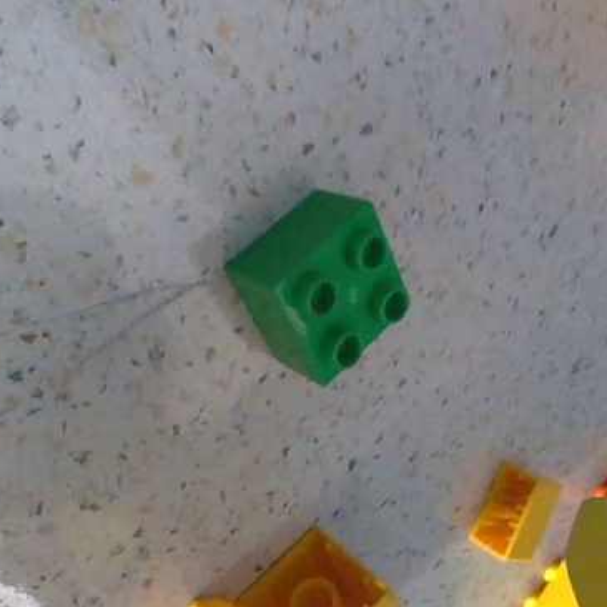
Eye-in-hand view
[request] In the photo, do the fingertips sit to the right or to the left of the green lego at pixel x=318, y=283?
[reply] left
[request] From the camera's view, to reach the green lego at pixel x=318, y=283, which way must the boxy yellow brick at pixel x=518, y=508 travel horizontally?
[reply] left
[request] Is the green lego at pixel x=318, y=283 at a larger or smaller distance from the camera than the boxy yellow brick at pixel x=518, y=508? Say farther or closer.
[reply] closer
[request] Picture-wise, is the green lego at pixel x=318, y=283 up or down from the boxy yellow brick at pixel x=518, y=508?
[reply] up
